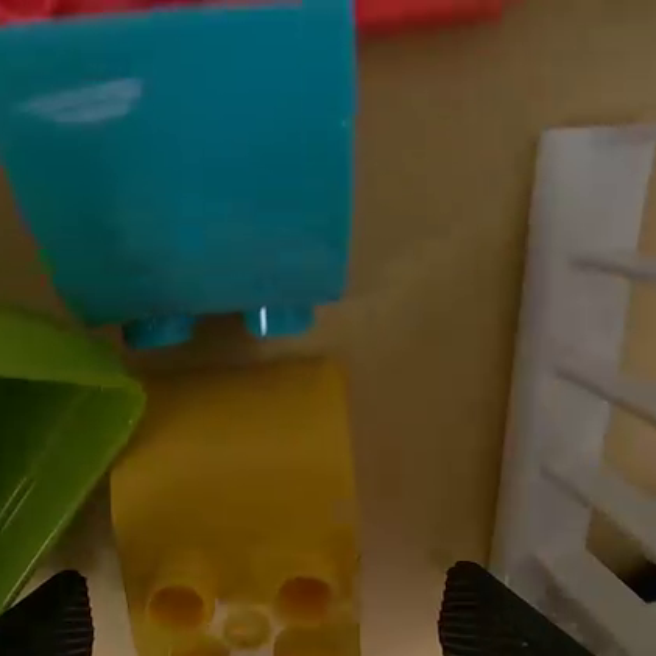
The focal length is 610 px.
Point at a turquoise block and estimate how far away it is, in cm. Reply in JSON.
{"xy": [192, 170], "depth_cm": 6.0}
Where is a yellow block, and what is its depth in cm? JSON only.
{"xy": [242, 499], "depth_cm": 7.7}
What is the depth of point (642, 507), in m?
0.09
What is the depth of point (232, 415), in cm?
8.3
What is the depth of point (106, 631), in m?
0.11
